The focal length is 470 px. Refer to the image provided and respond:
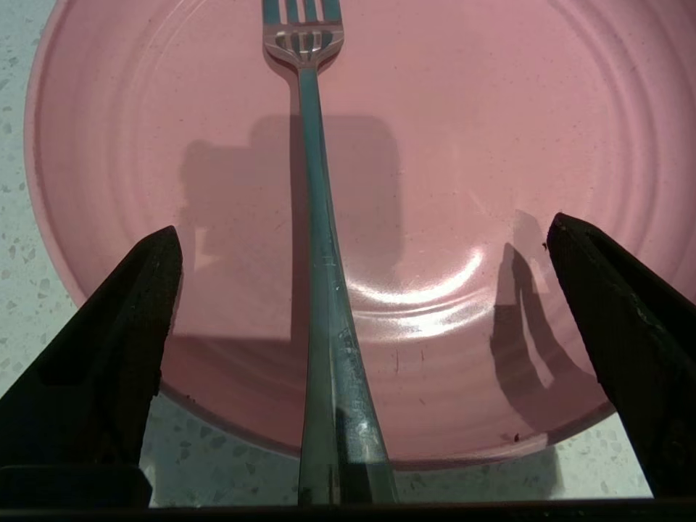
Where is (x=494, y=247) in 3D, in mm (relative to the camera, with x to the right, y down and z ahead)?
(44, -4, 144)

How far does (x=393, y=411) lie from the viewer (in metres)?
0.124

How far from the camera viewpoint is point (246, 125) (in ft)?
0.494

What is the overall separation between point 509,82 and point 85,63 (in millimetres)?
134

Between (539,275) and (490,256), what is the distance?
1.5 centimetres

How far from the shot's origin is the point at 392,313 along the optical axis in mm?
138

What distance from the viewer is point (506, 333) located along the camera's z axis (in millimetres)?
136

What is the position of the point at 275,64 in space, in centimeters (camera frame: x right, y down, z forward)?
(-2.5, -6.6, 15.7)

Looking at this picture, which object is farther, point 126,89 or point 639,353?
point 126,89

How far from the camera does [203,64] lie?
154mm

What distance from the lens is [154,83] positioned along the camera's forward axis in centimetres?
15.0

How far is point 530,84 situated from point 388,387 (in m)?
0.109

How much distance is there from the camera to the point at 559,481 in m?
0.130

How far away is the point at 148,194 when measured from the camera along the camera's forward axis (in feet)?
0.460

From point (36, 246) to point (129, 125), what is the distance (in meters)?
0.047

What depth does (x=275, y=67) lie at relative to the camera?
6.17 inches

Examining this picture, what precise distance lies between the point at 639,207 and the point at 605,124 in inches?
1.18

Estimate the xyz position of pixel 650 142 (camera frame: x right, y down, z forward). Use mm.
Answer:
(93, -36, 149)

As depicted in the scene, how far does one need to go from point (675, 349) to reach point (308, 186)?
9.0 centimetres
